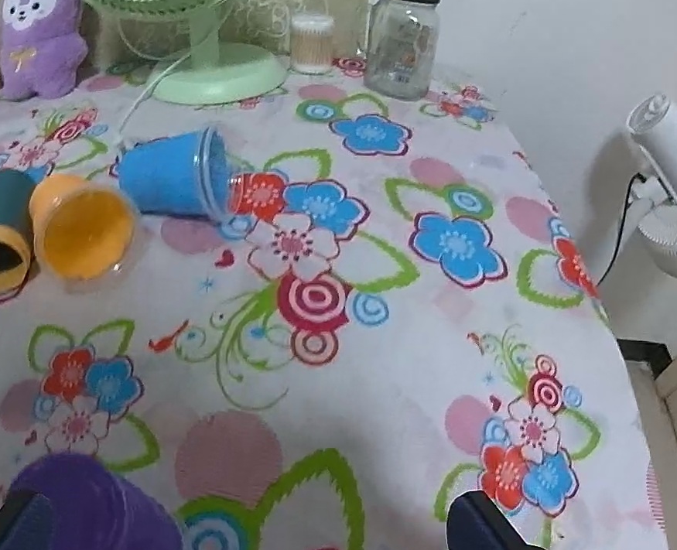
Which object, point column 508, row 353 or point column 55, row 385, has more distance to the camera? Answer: Point column 508, row 353
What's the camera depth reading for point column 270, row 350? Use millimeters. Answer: About 287 mm
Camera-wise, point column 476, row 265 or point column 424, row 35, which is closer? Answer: Point column 476, row 265
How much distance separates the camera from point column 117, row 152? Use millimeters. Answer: About 435 mm
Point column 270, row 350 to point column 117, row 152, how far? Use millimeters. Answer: About 289 mm
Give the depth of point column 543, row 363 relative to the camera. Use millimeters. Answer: About 306 mm
